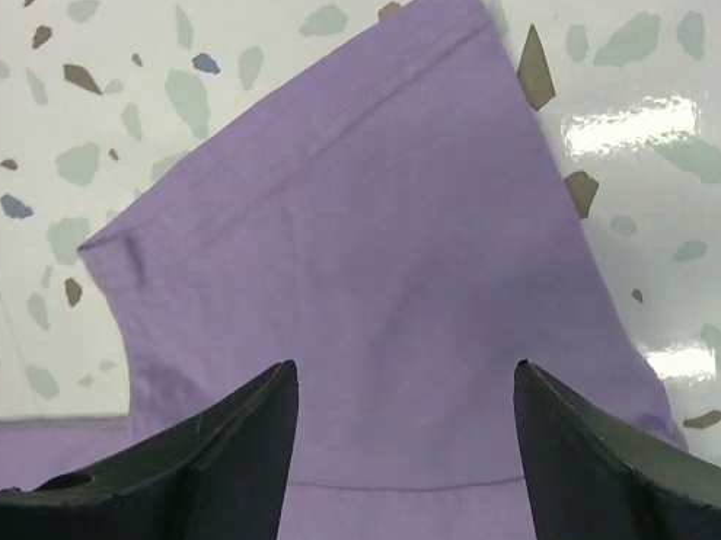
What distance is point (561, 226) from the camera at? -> It's roughly 20 centimeters from the lens.
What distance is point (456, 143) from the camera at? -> It's roughly 20 centimeters from the lens.
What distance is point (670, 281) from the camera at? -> It's roughly 19 centimeters from the lens.
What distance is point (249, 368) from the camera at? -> It's roughly 24 centimeters from the lens.
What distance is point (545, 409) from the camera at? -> It's roughly 11 centimeters from the lens.
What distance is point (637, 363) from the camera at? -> It's roughly 20 centimeters from the lens.
